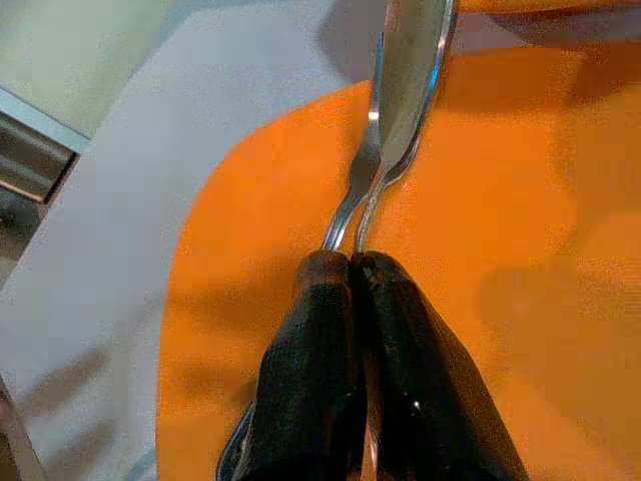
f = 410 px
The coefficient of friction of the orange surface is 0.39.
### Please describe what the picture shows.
Two black gripper fingers are positioned at shiny metal utensils above a flat orange surface with a rounded edge, which lies on a pale tabletop.

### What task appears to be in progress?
Grasping or placing metal cutlery

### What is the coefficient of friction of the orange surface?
The coefficient of friction of the orange surface is 0.39.

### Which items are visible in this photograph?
Metal utensils, black gripper fingers, orange surface, pale tabletop

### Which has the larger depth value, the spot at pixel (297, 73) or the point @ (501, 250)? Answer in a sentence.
Seen from the camera, of the spot at pixel (297, 73) and the point @ (501, 250) the further one is the spot at pixel (297, 73).

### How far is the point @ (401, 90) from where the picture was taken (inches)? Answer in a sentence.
Judging by eye, the point @ (401, 90) is 5.0 in from the camera.

